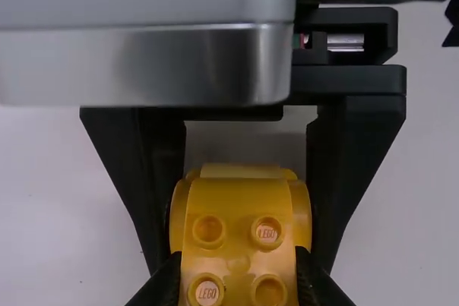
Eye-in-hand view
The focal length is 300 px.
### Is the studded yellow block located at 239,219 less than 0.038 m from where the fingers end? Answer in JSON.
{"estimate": true}

